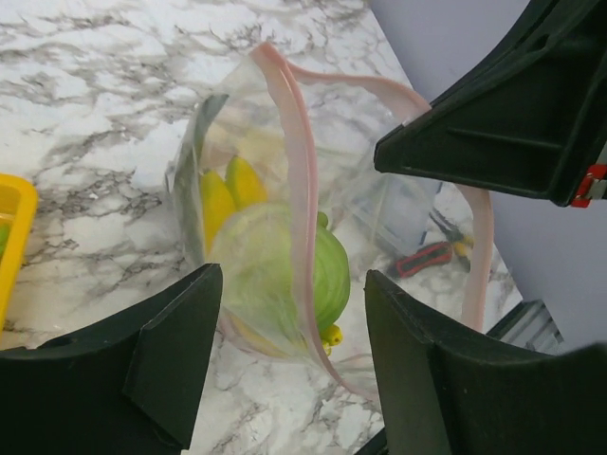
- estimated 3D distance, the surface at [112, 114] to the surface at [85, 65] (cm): 6.9
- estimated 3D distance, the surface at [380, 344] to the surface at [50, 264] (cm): 36.7
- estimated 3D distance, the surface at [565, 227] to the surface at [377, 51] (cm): 49.7
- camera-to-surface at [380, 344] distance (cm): 11.9
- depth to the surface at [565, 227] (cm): 66.6
